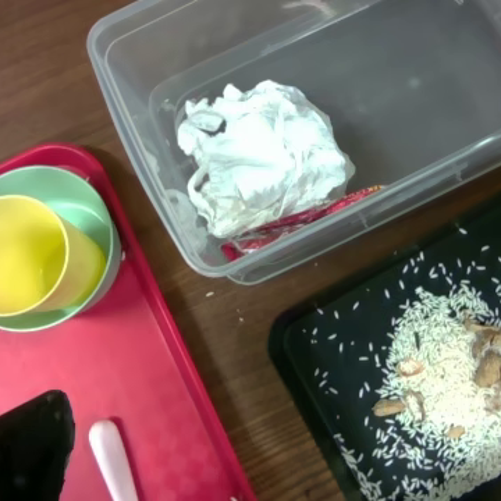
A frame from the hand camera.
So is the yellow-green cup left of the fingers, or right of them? Left
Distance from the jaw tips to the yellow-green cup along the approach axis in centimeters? 21.7 cm
